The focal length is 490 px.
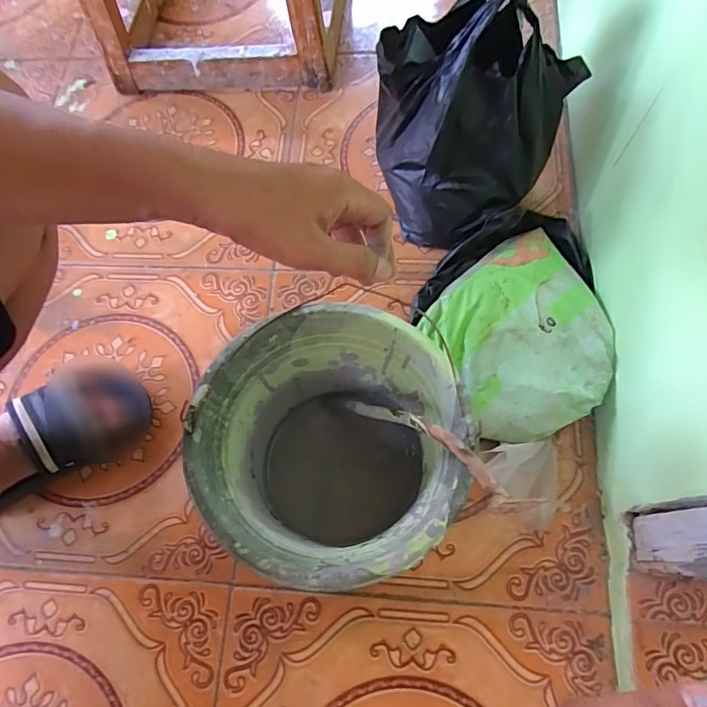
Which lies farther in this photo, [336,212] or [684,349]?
[684,349]

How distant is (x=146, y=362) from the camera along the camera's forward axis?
2.088 ft

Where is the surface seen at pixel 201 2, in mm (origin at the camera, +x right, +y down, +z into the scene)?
(-260, -595, 885)

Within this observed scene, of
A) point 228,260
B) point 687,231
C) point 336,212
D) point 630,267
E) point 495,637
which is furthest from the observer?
point 228,260

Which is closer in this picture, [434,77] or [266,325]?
[266,325]

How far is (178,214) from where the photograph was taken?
30.2 centimetres

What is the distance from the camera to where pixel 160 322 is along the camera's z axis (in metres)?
0.657

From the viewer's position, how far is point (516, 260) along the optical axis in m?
0.599

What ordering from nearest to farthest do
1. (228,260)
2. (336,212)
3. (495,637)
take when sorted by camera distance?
(336,212), (495,637), (228,260)

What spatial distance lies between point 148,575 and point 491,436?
0.412 m

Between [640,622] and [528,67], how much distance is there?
54.9 cm

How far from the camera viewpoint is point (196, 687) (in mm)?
485

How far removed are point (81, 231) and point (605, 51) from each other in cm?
72.3

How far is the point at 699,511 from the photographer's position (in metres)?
0.386

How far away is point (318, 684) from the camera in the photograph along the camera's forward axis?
0.481 meters

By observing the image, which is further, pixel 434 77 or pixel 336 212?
pixel 434 77

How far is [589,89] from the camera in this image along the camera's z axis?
0.685 meters

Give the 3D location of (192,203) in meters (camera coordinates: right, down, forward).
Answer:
(-0.092, -0.084, 0.287)

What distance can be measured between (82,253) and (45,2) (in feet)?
1.792

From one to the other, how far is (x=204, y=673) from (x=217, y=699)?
2.8cm

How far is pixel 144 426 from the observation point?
602 millimetres

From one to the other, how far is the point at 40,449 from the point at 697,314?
2.177 ft

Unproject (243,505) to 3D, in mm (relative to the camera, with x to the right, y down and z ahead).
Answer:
(-102, 140, 443)
